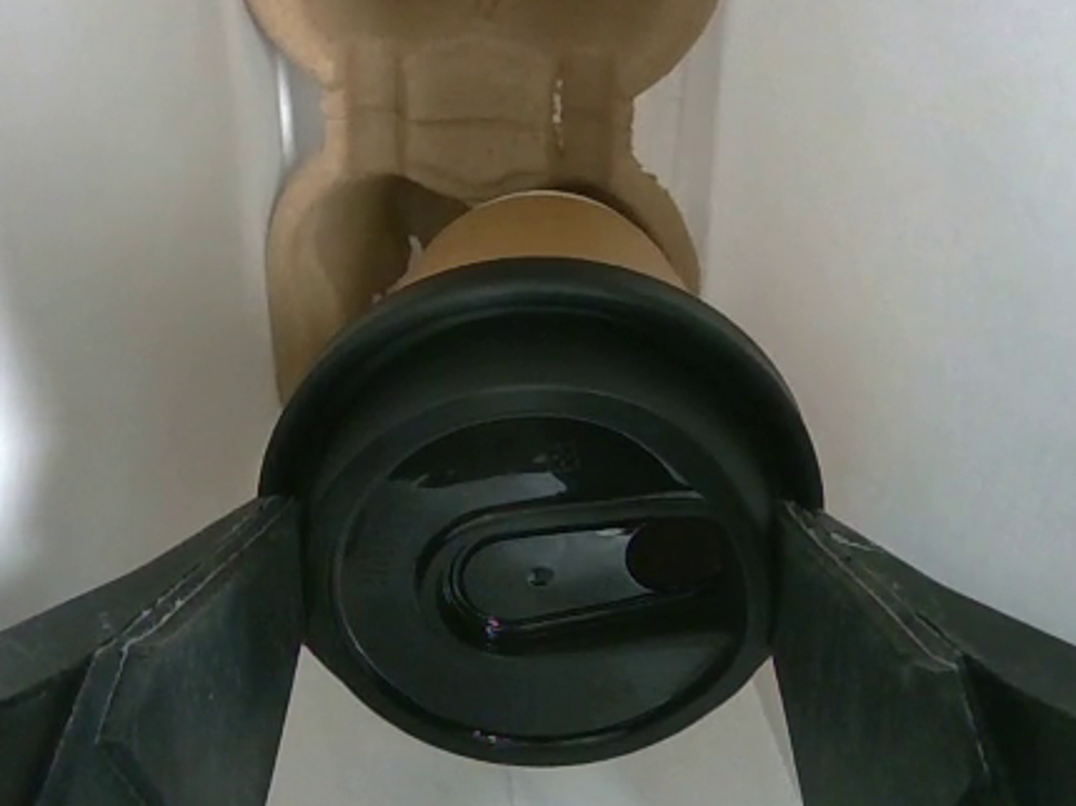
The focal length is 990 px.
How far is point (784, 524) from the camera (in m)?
0.14
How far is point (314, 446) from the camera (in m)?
0.14
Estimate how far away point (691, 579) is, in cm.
14.2
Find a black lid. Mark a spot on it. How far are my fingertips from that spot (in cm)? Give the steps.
Where the fingertips would meet: at (518, 476), depth ≈ 14.9 cm
Black lid: at (539, 456), depth ≈ 13.5 cm
Ahead = object depth - fingertip depth = 13.5 - 14.9 = -1.4 cm
Right of the fingertips ≈ 0.3 cm
Down from the fingertips ≈ -0.4 cm
Straight-line distance = √(ahead² + right² + down²) = √((-1.4)² + 0.3² + (-0.4)²) = 1.5 cm
